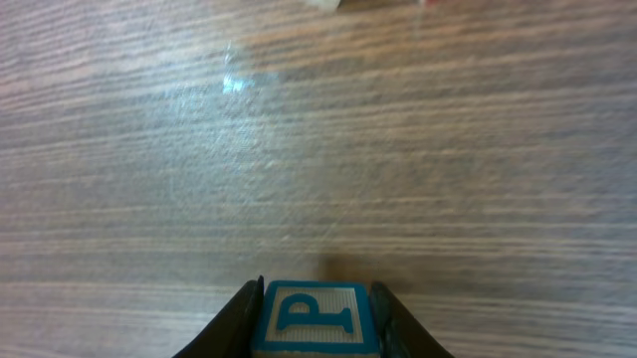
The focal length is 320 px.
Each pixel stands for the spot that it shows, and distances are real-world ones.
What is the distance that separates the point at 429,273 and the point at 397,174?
0.035 m

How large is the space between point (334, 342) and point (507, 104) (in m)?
0.082

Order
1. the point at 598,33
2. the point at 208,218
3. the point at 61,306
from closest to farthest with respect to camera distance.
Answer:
the point at 598,33, the point at 208,218, the point at 61,306

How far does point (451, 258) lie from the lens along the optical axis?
0.342 ft

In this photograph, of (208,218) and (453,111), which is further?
(208,218)

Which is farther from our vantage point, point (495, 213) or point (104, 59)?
point (104, 59)

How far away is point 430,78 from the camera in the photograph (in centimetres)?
9.9

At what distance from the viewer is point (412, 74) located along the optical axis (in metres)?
0.101

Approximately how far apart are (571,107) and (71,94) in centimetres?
18.4

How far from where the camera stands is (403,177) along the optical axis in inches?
4.13

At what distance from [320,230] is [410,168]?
0.037 meters

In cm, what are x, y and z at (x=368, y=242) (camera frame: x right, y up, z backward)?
(1.8, -2.2, -11.1)

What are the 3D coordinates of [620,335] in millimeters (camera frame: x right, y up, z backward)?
(90, -46, -94)

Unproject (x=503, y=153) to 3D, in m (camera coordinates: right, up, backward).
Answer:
(0.056, 0.007, -0.097)

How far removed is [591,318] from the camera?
0.096 m

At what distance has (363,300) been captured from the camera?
0.288ft

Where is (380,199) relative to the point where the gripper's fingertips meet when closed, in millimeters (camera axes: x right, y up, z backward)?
(22, 28, -13)

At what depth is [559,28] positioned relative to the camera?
0.292 ft

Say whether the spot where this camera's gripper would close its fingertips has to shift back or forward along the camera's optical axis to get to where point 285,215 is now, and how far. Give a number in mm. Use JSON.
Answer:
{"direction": "forward", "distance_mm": 23}

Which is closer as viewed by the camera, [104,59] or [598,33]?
[598,33]

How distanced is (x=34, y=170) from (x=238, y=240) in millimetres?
107

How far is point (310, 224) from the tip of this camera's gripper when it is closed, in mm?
28

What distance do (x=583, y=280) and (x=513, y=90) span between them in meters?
0.060

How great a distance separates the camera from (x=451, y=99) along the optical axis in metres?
0.098

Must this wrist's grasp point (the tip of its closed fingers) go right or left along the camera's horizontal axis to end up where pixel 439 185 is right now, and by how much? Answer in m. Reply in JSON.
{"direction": "right", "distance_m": 0.040}

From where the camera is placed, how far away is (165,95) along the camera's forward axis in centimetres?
12.4

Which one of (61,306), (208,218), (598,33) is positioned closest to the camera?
(598,33)
